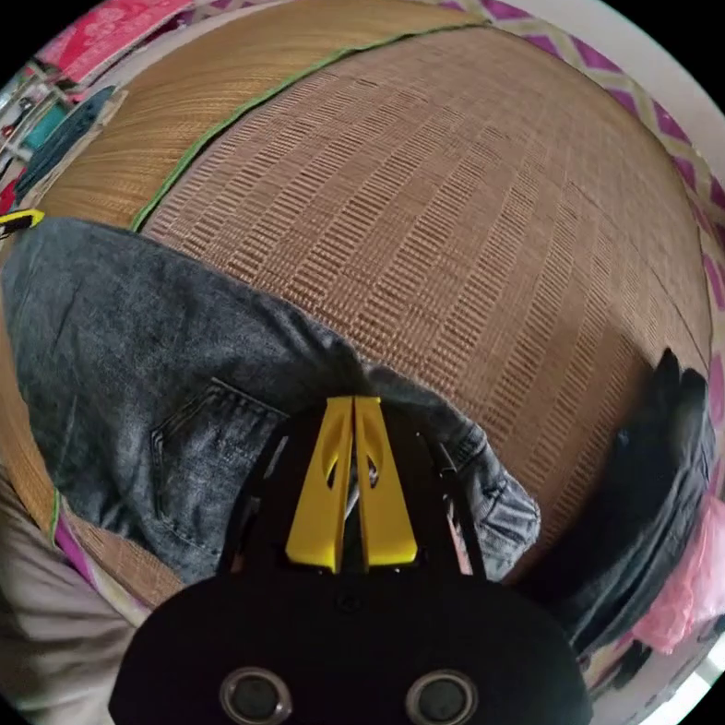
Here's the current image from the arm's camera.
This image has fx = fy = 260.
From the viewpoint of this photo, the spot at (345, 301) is 9.2 in away.
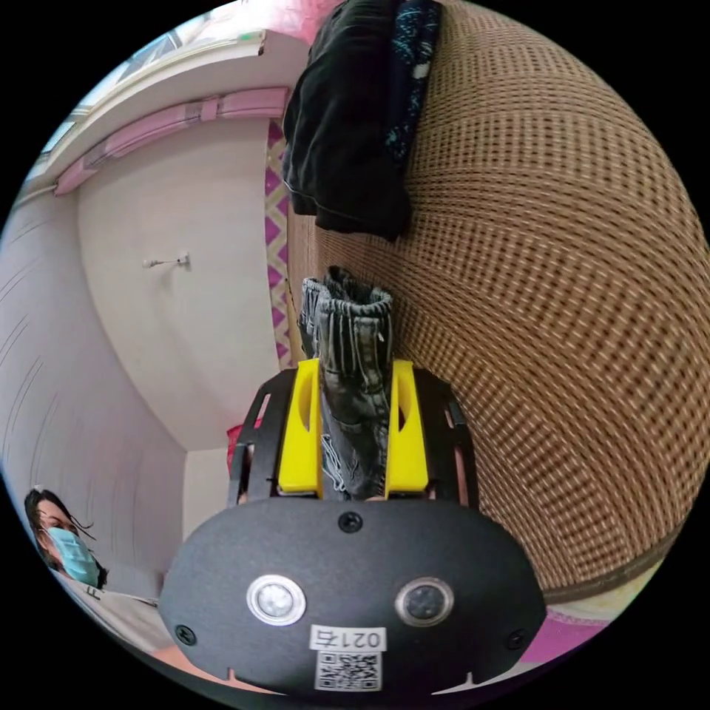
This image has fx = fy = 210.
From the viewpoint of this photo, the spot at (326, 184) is 5.3 in away.
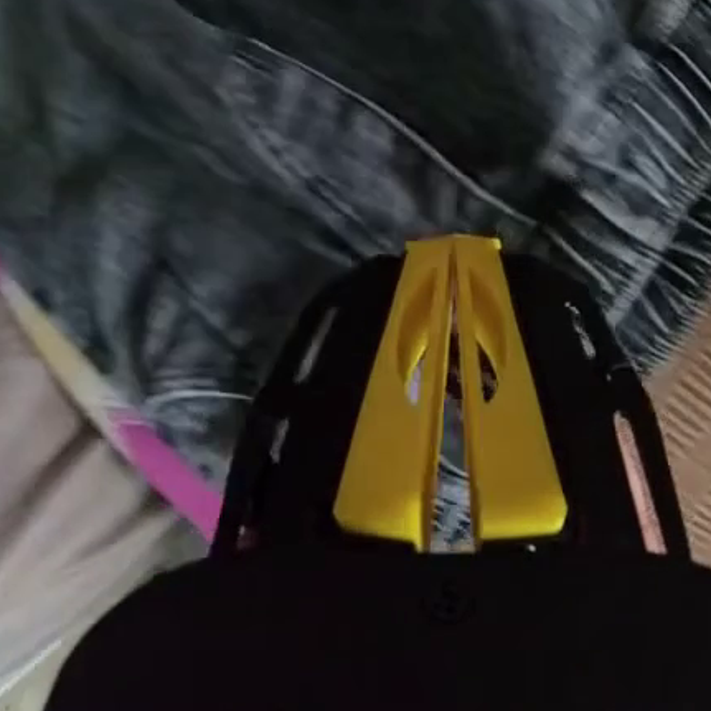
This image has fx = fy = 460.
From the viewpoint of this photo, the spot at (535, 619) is 1.9 in away.
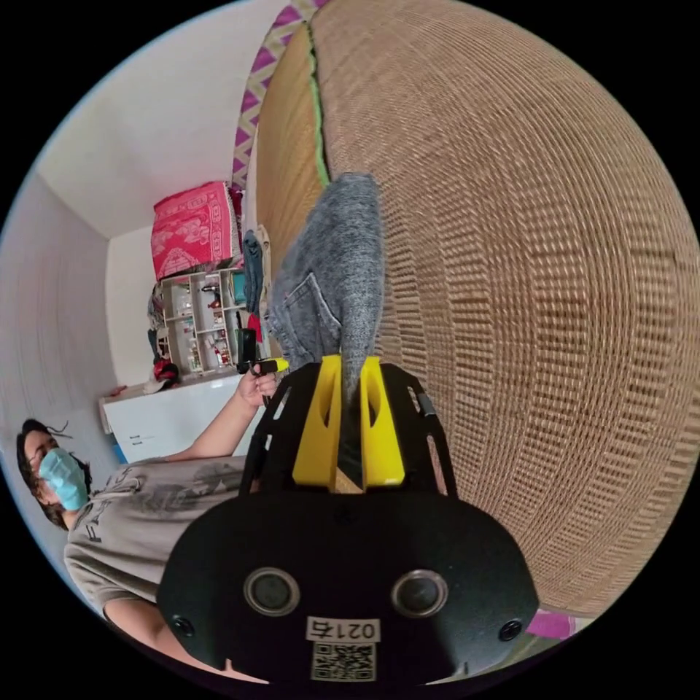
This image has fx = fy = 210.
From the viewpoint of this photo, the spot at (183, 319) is 90.5 in away.
